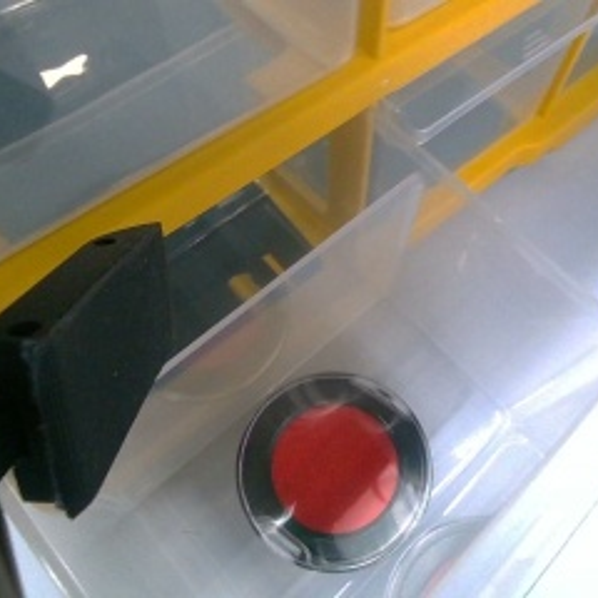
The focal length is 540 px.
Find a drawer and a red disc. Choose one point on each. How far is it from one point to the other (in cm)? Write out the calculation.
Drawer: at (437, 317), depth: about 22.1 cm
Red disc: at (332, 449), depth: about 17.5 cm
Difference in the image plane: about 5.8 cm
Depth difference = 22.1 - 17.5 = 4.6 cm
Distance = sqrt(difference in the image plane^2 + depth difference^2) = sqrt(5.8^2 + 4.6^2) = 7.4 cm
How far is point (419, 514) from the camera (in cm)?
17.1
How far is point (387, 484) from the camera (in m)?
0.17
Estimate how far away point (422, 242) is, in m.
0.18
